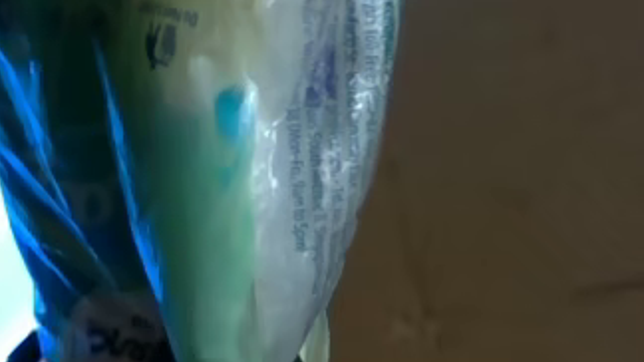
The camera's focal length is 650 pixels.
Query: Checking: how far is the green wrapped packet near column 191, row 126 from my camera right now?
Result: 2.5 in
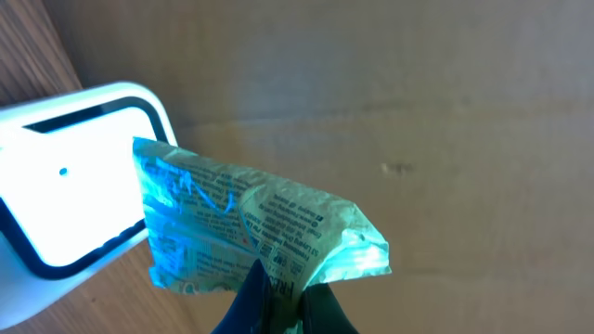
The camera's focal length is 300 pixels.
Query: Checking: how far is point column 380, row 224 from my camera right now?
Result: 9.0 in
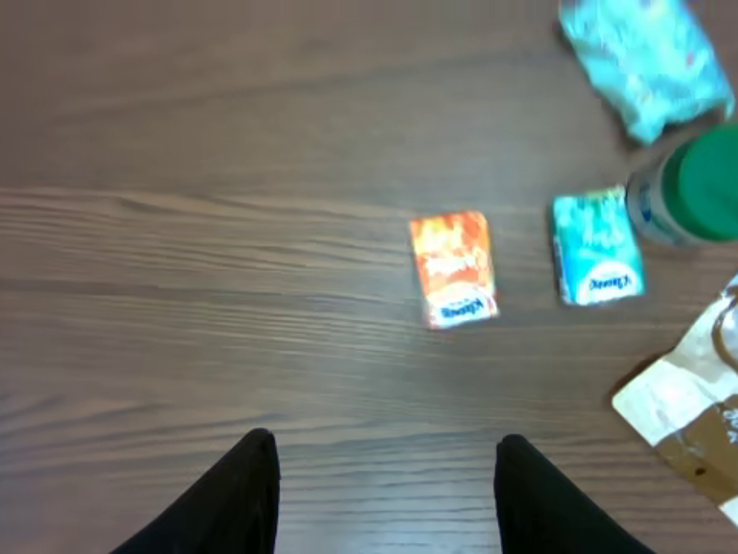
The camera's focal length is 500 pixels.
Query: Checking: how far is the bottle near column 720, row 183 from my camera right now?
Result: 10.3 in
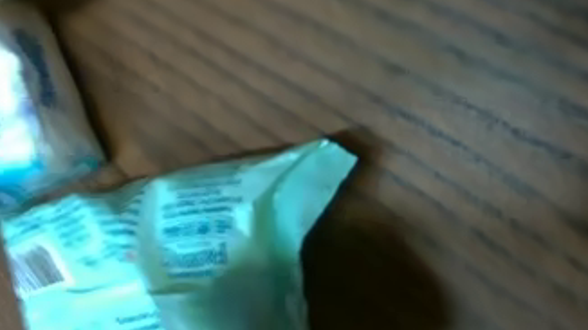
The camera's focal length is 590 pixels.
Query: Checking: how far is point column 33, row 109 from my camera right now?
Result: 6.0 in
